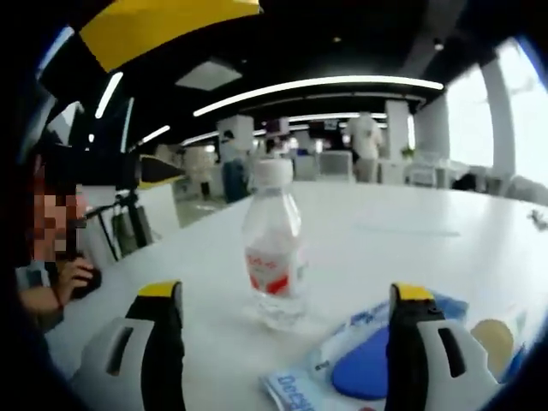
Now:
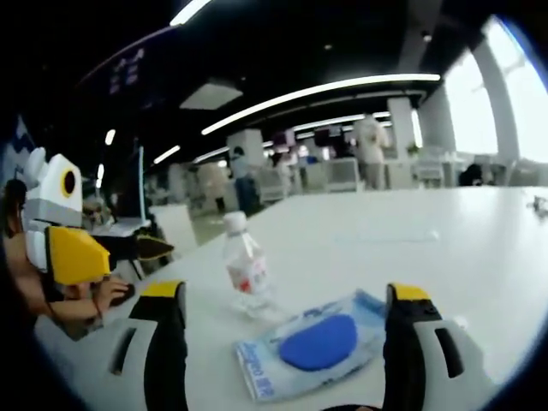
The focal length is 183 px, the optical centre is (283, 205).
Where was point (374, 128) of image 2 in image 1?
[371, 124]
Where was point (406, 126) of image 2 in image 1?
[401, 129]
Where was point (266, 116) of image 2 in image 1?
[261, 104]
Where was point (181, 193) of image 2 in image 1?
hidden
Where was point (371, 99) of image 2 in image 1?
[369, 99]
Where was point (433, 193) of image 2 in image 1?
[440, 192]
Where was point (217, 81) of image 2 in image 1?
[218, 61]
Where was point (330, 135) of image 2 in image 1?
[325, 128]
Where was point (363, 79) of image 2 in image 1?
[365, 77]
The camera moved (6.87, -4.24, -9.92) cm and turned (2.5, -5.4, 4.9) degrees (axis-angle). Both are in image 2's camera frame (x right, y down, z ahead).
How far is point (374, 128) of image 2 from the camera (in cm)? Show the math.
Same point in image 1: (371, 124)
Lens distortion: too large to triangulate
Depth by eye ≈ 217.8 cm
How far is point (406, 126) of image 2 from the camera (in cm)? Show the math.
Same point in image 1: (401, 129)
Lens distortion: too large to triangulate
Depth by eye ≈ 397.3 cm
